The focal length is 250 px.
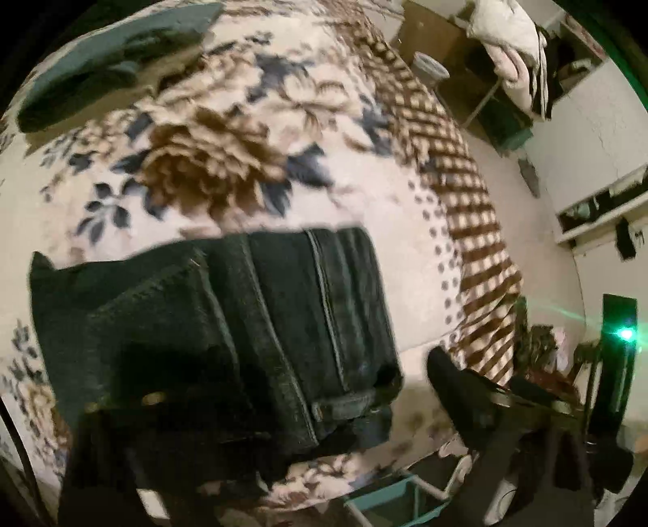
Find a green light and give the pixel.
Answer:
(626,335)

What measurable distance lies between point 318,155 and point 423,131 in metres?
0.204

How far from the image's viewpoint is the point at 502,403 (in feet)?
0.285

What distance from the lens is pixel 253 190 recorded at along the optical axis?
8.96 inches

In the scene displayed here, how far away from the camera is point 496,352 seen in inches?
12.66

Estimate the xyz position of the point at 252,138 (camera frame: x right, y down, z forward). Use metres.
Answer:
(-0.082, -0.151, 0.238)

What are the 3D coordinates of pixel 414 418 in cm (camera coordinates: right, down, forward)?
(11.1, 18.0, 25.8)

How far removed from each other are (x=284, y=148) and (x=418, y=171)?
181mm

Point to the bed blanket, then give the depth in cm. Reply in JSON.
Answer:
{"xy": [211, 162], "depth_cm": 21.8}

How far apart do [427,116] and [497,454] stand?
1.521ft

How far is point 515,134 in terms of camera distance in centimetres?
122.4

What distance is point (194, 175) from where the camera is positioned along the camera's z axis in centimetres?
21.0

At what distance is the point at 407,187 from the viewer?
11.37 inches

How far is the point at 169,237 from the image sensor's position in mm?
196

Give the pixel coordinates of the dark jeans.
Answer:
(251, 324)

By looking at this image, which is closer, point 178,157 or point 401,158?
point 178,157

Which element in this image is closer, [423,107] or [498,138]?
[423,107]

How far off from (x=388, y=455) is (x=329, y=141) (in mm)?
391

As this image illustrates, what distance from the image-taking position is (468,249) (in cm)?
30.2

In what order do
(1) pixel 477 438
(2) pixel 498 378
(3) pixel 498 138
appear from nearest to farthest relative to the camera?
(1) pixel 477 438
(2) pixel 498 378
(3) pixel 498 138
